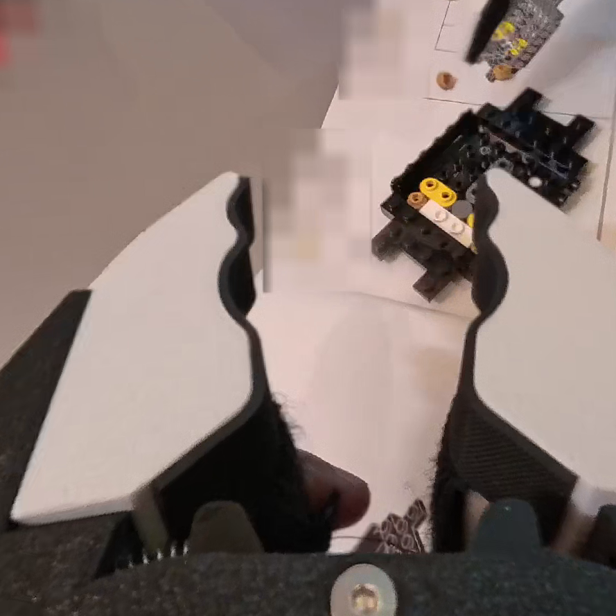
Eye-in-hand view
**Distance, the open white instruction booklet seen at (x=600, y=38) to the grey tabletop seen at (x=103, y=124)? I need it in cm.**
23.9 cm

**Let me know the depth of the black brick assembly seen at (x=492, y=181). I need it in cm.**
11.4 cm

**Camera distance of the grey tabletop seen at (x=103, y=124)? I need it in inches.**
10.9 in

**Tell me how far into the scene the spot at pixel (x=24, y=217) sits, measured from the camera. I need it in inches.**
10.6 in

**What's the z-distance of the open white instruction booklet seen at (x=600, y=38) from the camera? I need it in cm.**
21.8 cm

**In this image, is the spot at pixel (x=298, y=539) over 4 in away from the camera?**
yes

